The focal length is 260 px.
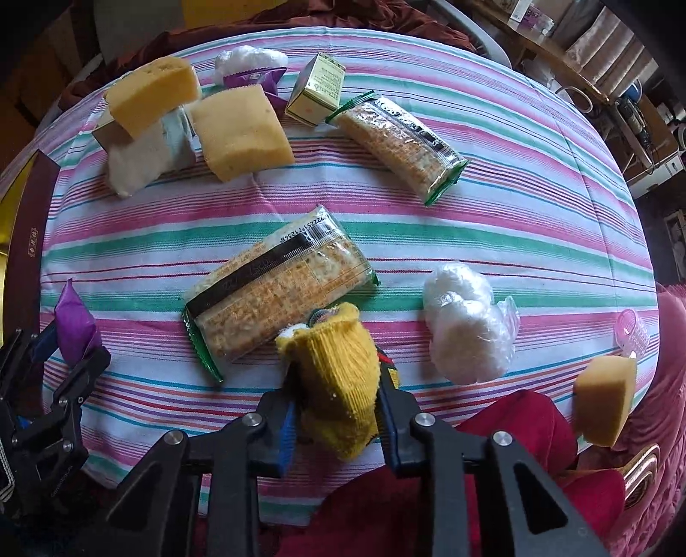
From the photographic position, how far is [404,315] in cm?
15.7

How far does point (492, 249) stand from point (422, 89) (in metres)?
0.19

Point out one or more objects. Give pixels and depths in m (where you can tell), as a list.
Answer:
- small green box (316, 88): 0.153 m
- small pink clear cup (630, 334)
- striped tablecloth (515, 180): 0.186 m
- red fabric (528, 420): 0.110 m
- purple-and-white packet (251, 75)
- yellow knitted sock (339, 377): 0.088 m

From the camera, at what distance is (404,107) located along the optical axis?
19.3 centimetres

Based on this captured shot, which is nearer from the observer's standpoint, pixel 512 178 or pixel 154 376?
pixel 154 376

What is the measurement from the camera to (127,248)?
15.4cm

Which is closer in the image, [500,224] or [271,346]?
[271,346]

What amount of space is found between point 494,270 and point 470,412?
0.10m

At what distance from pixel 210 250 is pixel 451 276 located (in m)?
0.15

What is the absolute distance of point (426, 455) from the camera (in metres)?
0.07

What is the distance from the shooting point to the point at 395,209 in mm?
171

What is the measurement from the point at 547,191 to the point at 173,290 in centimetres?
34.1

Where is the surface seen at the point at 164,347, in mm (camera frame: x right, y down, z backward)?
(-113, 31, -144)

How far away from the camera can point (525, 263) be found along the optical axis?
17.0 centimetres

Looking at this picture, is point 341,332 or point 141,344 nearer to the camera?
point 341,332

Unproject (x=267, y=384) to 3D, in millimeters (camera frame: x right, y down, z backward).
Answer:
(-41, 50, -145)

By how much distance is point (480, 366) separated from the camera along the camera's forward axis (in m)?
0.12

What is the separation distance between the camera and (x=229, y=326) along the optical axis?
133 mm
